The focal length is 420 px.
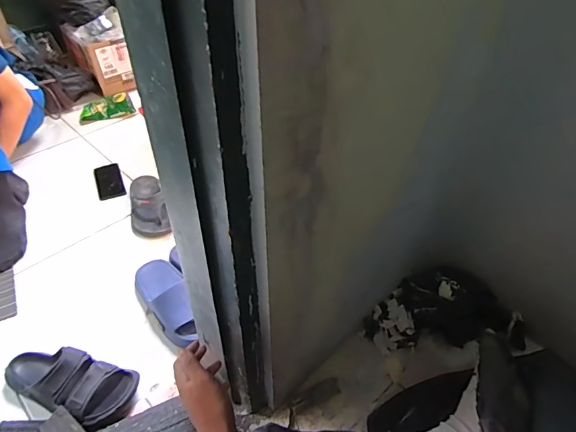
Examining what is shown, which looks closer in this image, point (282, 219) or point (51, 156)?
point (282, 219)

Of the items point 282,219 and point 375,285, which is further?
point 375,285

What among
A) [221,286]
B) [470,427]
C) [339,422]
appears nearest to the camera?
[221,286]

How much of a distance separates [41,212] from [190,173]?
3.270 feet

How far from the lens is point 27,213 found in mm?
1198

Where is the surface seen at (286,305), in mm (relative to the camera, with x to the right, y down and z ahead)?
(-1, 126, 583)

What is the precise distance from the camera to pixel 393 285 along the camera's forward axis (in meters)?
0.92

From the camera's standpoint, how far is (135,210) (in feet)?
3.82

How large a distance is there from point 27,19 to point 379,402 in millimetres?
2083

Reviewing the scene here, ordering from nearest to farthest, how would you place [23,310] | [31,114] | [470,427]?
1. [470,427]
2. [23,310]
3. [31,114]

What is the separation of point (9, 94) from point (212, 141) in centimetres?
109.1

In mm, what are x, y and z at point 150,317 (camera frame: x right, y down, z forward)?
(-311, 230, 941)

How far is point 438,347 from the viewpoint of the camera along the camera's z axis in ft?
2.82

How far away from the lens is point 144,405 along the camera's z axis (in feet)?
2.59

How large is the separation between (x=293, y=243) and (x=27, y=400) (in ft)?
2.16

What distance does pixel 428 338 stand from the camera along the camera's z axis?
2.838 ft

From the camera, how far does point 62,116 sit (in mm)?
1584

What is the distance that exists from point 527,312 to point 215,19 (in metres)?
0.85

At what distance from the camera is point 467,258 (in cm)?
90.5

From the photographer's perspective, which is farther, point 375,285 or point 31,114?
point 31,114

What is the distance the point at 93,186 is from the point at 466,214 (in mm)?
1070

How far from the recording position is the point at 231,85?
0.34m

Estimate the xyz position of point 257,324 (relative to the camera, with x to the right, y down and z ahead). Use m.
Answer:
(-0.044, 0.155, 0.598)
